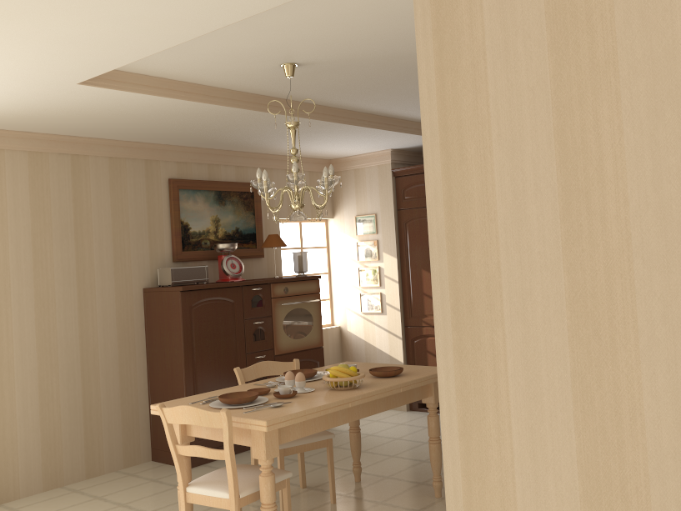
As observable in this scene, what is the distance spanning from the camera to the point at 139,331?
5835 millimetres

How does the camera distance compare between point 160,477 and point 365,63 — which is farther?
point 160,477

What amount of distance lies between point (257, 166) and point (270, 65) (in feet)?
8.78

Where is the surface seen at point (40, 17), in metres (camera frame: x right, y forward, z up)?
(-1.18, 2.92, 0.94)

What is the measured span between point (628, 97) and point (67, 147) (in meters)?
4.72

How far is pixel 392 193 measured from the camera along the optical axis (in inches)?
278

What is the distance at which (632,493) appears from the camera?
1.55m

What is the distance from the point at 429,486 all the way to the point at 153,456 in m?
2.30

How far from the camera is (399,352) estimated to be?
7.07 m

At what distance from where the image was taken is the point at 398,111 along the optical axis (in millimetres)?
5709

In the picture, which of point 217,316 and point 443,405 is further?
point 217,316

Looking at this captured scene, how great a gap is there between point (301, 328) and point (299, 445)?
2.10 m

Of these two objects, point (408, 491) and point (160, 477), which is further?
point (160, 477)

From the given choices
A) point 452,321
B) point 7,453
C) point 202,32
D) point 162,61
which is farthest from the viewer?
point 7,453

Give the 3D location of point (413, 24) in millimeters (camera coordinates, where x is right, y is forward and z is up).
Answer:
(358, 3569, 1128)

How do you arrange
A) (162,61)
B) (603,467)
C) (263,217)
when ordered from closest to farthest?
1. (603,467)
2. (162,61)
3. (263,217)

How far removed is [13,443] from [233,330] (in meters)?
1.73

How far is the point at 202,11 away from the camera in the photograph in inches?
116

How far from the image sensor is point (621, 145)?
1.53 metres

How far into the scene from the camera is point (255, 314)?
6.09 metres

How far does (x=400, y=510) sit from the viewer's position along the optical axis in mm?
4339

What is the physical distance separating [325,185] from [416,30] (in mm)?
2151

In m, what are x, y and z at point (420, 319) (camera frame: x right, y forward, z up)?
(0.75, 6.94, -0.60)
